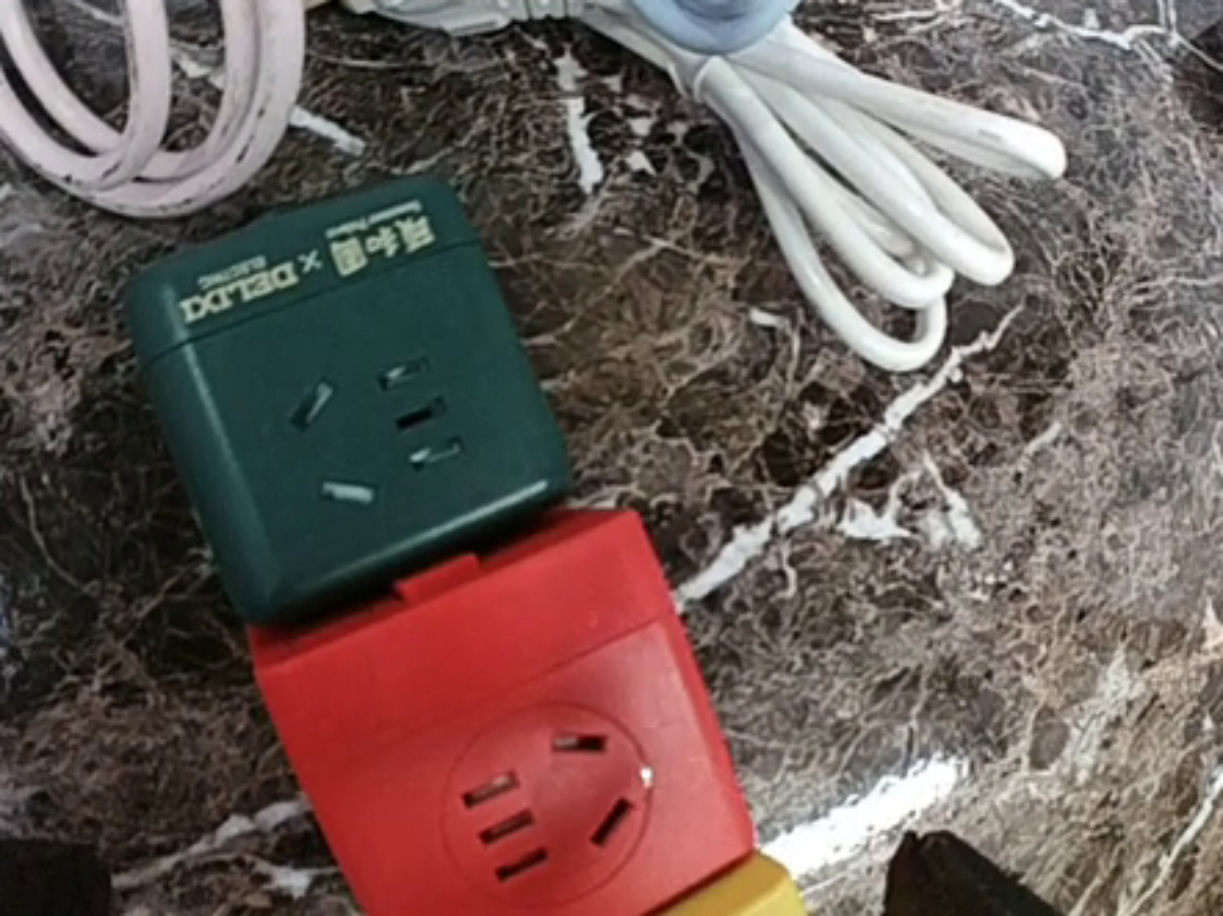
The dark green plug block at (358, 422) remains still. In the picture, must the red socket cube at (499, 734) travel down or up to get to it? up
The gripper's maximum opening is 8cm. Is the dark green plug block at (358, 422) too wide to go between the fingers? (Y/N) N.
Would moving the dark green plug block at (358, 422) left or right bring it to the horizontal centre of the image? right
